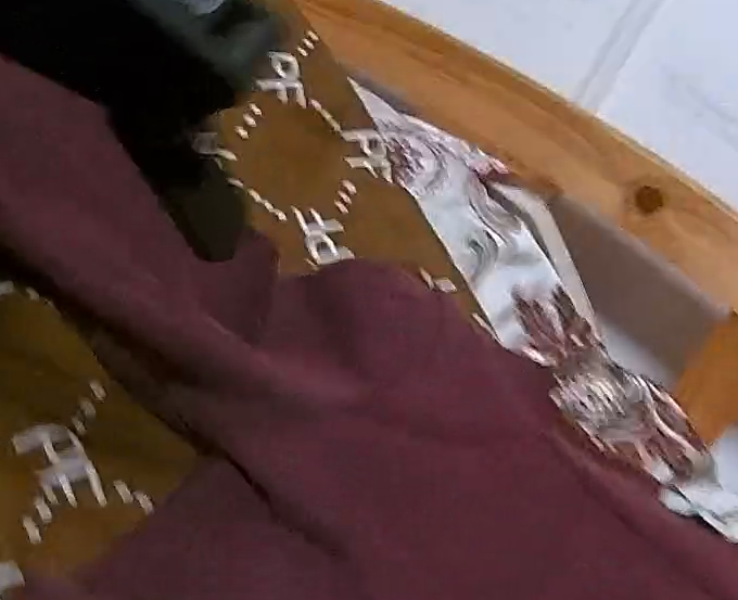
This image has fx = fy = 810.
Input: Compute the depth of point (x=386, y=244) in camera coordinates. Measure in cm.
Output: Approximately 46 centimeters
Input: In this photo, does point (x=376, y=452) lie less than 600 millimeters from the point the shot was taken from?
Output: Yes
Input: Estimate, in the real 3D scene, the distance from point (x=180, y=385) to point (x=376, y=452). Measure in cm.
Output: Approximately 8 centimeters
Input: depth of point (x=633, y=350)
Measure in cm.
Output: Approximately 52 centimeters
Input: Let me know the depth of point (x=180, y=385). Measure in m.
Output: Approximately 0.30 meters
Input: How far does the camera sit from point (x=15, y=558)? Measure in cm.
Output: Approximately 22 centimeters
